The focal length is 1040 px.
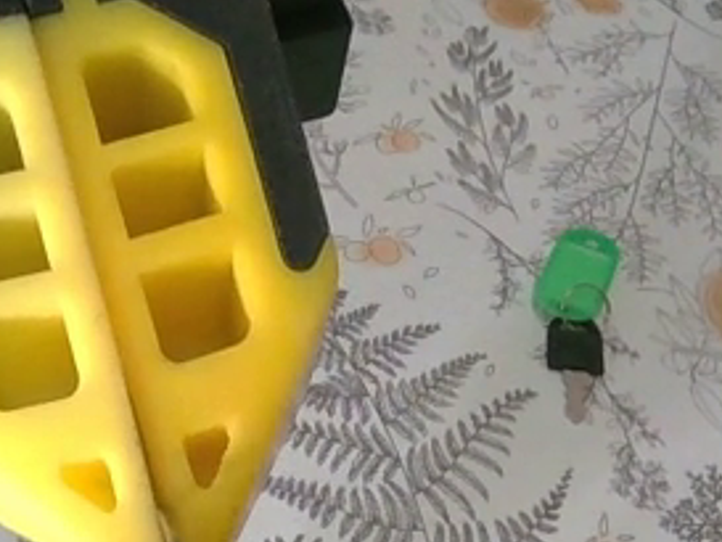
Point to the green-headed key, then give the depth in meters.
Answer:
(572,289), 0.363 meters

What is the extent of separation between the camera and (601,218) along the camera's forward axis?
0.400m

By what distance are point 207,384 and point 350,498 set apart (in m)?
0.212

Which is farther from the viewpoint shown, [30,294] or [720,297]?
[720,297]

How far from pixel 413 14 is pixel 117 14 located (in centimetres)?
36.9

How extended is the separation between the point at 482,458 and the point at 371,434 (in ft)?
0.112

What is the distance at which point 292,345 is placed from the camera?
110mm

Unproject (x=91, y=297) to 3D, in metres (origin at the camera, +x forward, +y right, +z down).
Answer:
(0.102, -0.027, 0.003)

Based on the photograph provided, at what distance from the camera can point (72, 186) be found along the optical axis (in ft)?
0.344

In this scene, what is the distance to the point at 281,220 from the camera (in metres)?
0.111

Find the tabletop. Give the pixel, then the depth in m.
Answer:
(699, 448), 0.341 m

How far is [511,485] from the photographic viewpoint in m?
0.322

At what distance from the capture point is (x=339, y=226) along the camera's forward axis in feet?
1.246

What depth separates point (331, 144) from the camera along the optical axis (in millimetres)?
407

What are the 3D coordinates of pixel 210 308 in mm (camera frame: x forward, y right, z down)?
(112, -17, 4)

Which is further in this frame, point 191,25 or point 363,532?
point 363,532

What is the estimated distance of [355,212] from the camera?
15.19 inches

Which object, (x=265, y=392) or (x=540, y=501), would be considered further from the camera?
(x=540, y=501)

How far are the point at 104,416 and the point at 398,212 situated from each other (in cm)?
29.2
